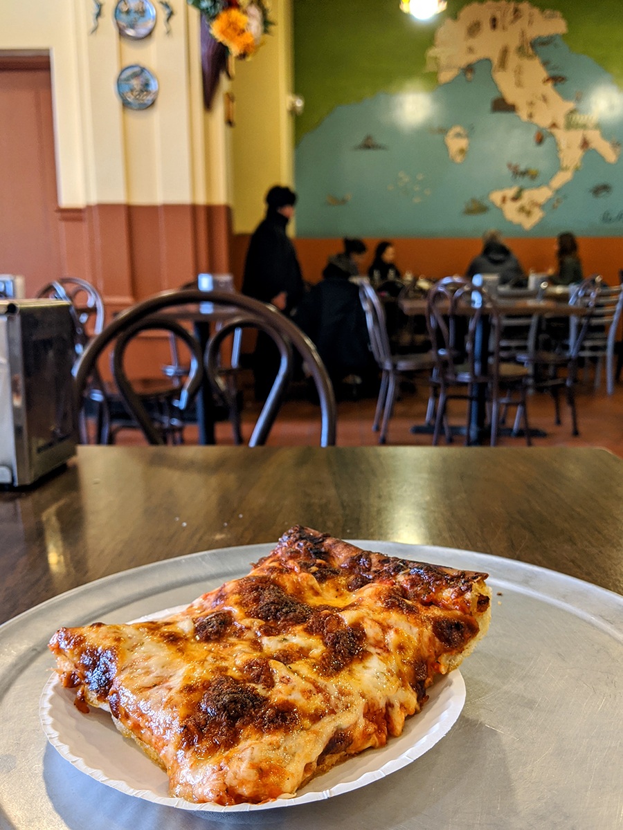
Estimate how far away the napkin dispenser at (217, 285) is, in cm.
347.3
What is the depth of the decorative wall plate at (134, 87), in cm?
457.8
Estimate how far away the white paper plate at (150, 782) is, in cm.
33.1
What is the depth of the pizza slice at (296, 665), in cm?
36.0
